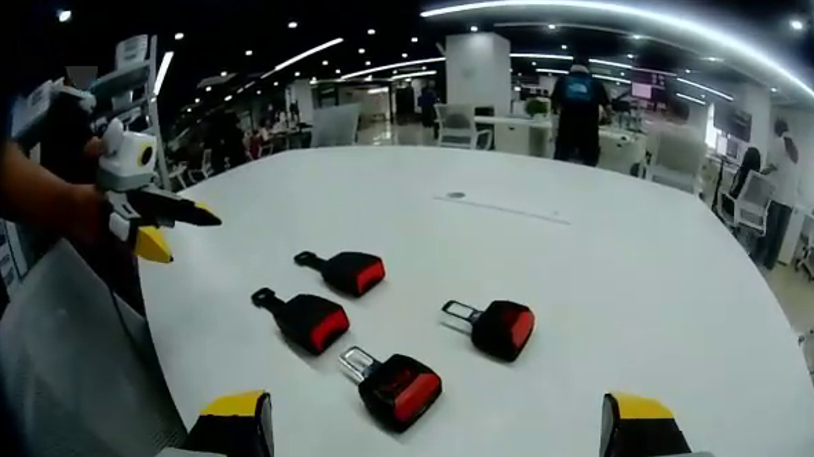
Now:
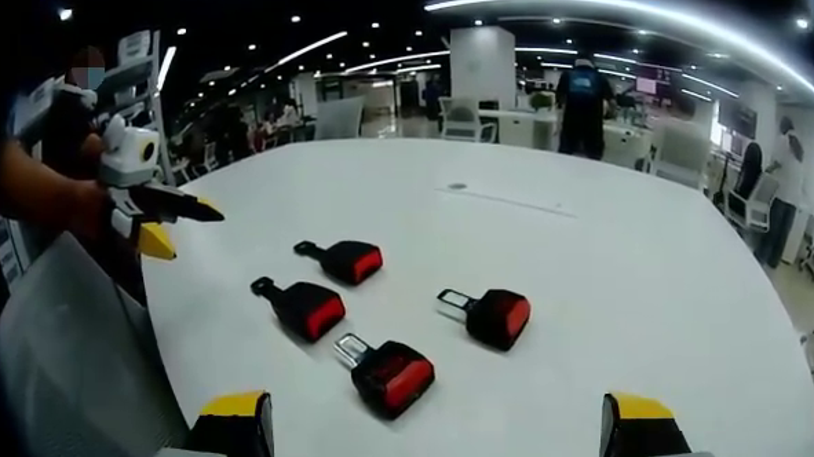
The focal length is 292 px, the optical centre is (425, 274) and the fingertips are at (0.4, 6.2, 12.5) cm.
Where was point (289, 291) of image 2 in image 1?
[292, 303]
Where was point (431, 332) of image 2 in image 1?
[436, 344]
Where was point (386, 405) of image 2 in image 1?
[394, 419]
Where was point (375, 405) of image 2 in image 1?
[382, 417]
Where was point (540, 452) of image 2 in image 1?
out of view
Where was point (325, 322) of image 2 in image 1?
[329, 335]
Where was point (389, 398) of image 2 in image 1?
[398, 412]
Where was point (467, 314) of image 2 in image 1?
[472, 326]
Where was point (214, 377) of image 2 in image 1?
[213, 384]
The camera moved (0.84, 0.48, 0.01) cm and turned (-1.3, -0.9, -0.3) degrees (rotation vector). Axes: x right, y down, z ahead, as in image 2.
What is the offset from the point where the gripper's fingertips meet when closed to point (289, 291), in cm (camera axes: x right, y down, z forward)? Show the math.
In image 1: (292, 303)
Lens distortion: small
Without the rotation = (292, 303) rotated by (1.3, 0.9, 0.3) degrees = (298, 295)
Parallax in x = 298 - 289 = 9 px, too small to triangulate
Estimated depth: about 29.2 cm
Right of the camera: about -14.7 cm
Down from the camera: about 1.8 cm
Offset = (right, down, depth) - fingertips = (-14.7, 1.8, 29.2) - (0.4, 6.2, 12.5) = (-15.1, -4.4, 16.7) cm
Between the fingers? no
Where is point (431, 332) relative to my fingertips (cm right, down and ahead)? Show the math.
In image 1: (436, 344)
Lens distortion: small
Without the rotation = (436, 344) rotated by (1.3, 0.9, 0.3) degrees = (440, 337)
Parallax in x = 440 - 431 = 9 px, too small to triangulate
Estimated depth: about 27.9 cm
Right of the camera = (x - centre x) * depth / focal length = (431 - 425) * 27.9 / 292 = 0.6 cm
Down from the camera = (y - centre y) * depth / focal length = (332 - 274) * 27.9 / 292 = 5.5 cm
Offset = (right, down, depth) - fingertips = (0.6, 5.5, 27.9) - (0.4, 6.2, 12.5) = (0.2, -0.7, 15.4) cm
Between the fingers? no
